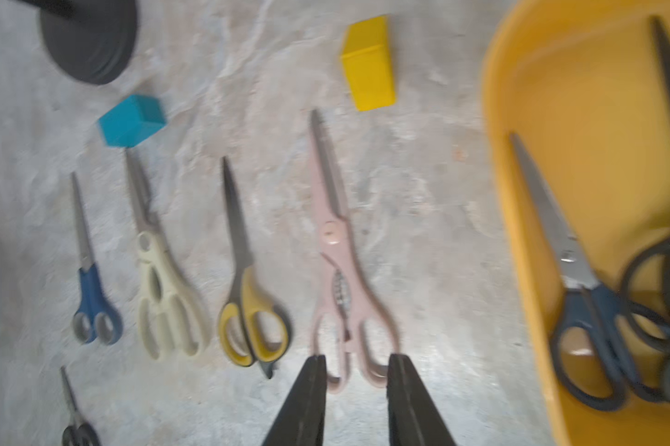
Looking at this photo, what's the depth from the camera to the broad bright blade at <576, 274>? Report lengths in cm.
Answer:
19.0
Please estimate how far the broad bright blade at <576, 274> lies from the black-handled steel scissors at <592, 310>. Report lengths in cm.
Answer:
2.2
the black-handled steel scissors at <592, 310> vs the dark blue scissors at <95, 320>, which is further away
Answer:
dark blue scissors
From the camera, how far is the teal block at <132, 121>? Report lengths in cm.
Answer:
27.5
